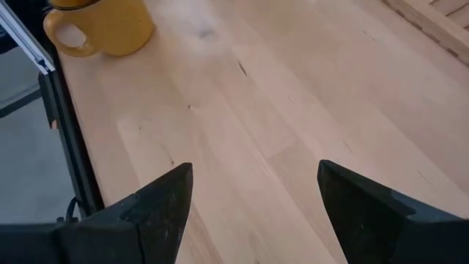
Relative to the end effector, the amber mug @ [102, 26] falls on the left.
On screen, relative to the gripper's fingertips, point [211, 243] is lower.
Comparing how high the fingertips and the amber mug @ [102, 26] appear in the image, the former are lower.
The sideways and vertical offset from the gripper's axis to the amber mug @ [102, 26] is 185 millimetres to the left and 78 millimetres up.
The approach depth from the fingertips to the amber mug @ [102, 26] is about 244 millimetres.
